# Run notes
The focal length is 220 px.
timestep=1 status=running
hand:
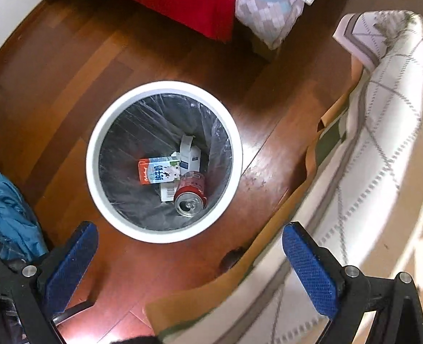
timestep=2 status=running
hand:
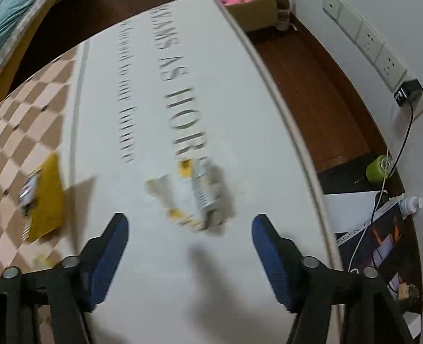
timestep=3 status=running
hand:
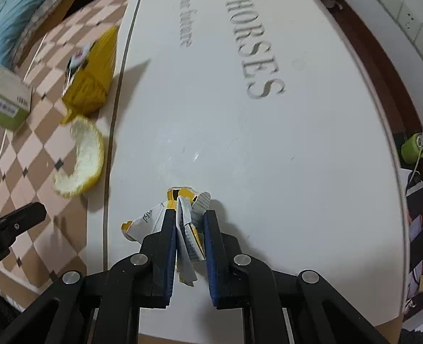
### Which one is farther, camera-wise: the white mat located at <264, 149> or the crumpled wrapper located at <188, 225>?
The white mat.

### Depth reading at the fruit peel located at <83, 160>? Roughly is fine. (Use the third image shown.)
17 centimetres.

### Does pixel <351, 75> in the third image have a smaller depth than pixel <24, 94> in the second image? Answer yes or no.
Yes.

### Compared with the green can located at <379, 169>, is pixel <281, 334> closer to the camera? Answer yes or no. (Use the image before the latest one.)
Yes.

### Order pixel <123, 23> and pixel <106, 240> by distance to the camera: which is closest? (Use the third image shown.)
Pixel <106, 240>.

